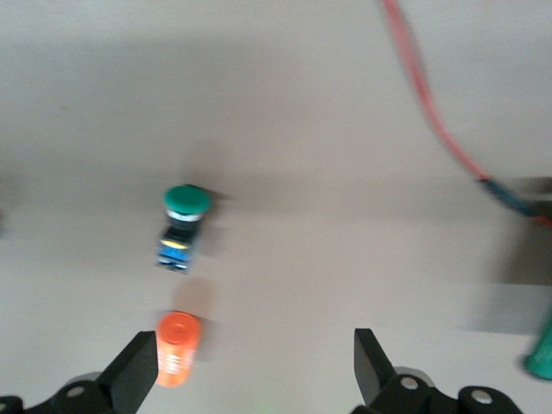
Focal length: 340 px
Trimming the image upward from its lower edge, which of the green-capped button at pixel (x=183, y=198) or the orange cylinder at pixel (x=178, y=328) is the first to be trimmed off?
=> The orange cylinder
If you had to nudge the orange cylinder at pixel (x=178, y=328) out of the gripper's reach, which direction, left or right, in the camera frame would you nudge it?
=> Left
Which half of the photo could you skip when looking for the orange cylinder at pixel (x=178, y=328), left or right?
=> Right
